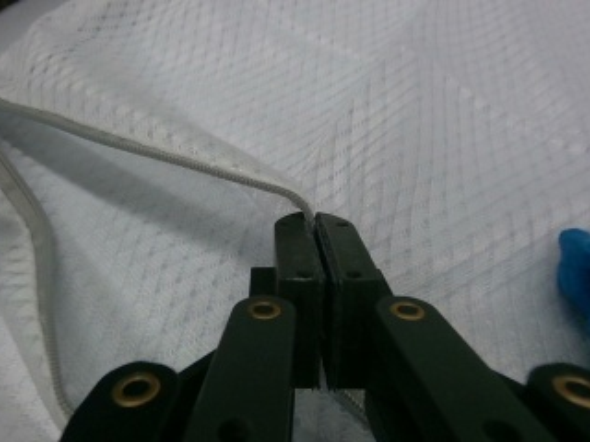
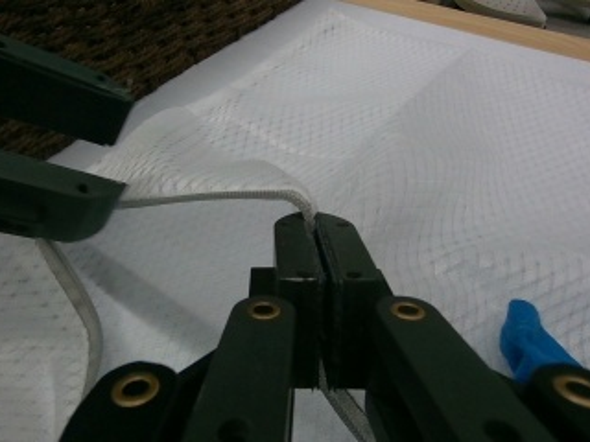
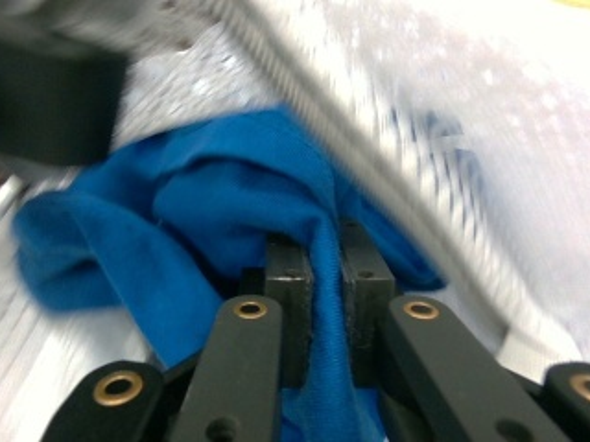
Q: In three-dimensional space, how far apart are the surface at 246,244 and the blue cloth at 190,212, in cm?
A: 1.5 centimeters
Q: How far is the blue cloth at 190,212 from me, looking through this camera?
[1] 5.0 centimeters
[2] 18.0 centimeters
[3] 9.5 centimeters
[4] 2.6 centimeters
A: [3]
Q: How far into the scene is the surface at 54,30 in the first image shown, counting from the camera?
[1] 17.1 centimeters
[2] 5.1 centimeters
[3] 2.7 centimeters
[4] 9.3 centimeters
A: [1]
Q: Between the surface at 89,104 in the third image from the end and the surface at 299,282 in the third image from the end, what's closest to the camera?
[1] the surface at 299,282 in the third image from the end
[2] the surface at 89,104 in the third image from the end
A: [1]
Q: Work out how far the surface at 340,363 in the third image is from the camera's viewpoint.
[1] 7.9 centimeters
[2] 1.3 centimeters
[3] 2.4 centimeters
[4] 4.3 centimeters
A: [1]
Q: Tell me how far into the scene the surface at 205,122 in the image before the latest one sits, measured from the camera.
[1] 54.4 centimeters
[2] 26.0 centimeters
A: [2]
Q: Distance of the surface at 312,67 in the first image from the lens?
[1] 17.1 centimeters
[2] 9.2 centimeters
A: [1]
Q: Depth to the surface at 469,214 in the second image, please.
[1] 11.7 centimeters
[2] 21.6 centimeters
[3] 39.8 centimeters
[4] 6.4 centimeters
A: [2]
